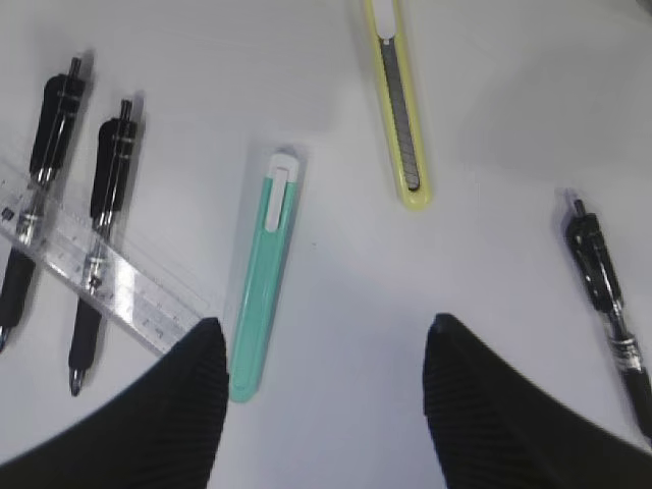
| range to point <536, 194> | 25.0 centimeters |
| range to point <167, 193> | 24.7 centimeters |
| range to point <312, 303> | 25.6 centimeters |
